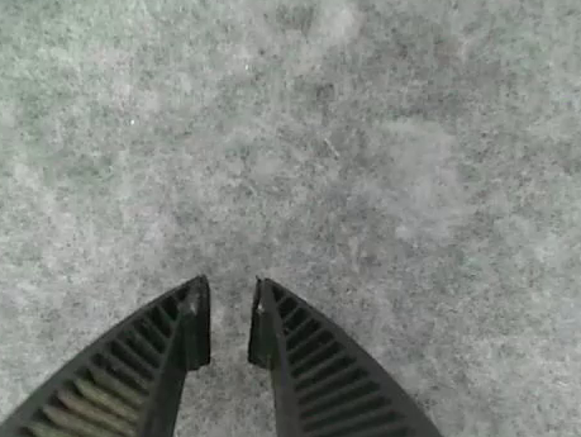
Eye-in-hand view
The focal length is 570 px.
**Report the depth value at the point at x=398, y=0.**
14.7 cm

**How far away from the viewer does the point at x=368, y=195 sit?**
14.2 cm

**Pick the nearer of the point at x=313, y=57 and the point at x=113, y=348.**
the point at x=113, y=348

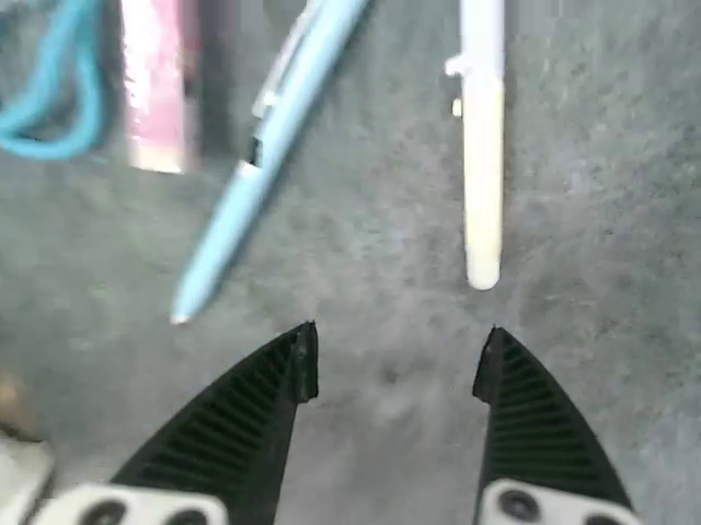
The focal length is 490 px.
**Report the depth value at the blue pen at x=273, y=141.**
16.3 cm

**How far away from the viewer does the point at x=595, y=255 sit?**
18.4 cm

**Pick the nearer of the point at x=48, y=33 and the point at x=102, y=201.**
the point at x=48, y=33

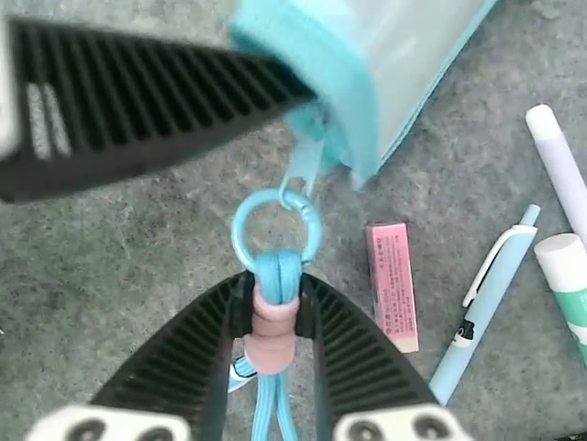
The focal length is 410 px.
**Report the depth value at the blue pen at x=487, y=303.**
20.0 cm

**How far away from the viewer does the pink eraser at x=392, y=285 sit?**
18.6 cm

**Pick the nearer of the point at x=204, y=120 and the blue strap at x=274, y=271.**
the point at x=204, y=120

